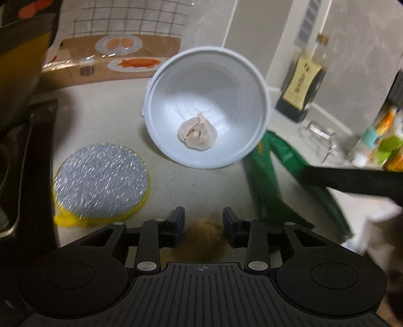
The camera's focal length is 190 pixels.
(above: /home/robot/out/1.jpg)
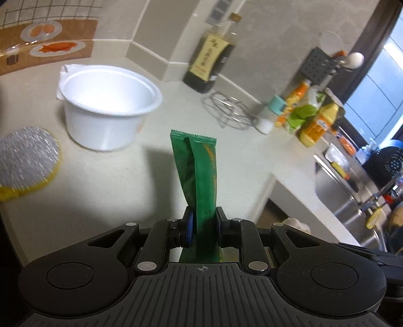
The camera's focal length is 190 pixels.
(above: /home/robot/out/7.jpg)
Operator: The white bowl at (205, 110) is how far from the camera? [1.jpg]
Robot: 27.1 centimeters
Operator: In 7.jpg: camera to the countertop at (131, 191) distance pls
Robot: 22.4 centimeters
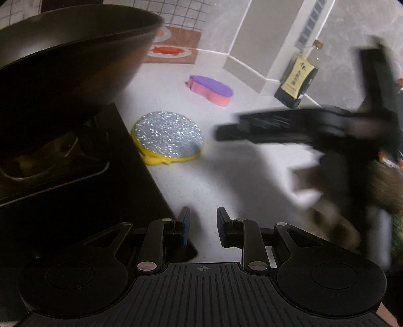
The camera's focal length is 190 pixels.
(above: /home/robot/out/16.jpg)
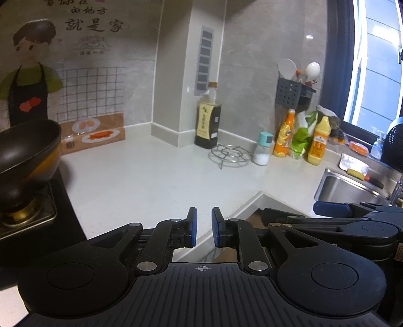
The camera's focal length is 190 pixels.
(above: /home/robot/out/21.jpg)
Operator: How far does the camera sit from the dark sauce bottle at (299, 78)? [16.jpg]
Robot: 51.5 centimeters
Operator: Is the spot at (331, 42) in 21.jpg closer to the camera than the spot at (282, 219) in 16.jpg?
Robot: no
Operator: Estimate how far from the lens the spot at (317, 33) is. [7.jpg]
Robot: 38.5 centimeters
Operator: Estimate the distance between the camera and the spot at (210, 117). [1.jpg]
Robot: 27.5 centimeters
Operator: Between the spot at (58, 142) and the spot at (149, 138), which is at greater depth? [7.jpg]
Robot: the spot at (149, 138)
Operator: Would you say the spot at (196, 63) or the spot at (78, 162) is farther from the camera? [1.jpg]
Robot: the spot at (196, 63)
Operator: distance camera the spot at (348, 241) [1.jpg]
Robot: 20.2 centimeters
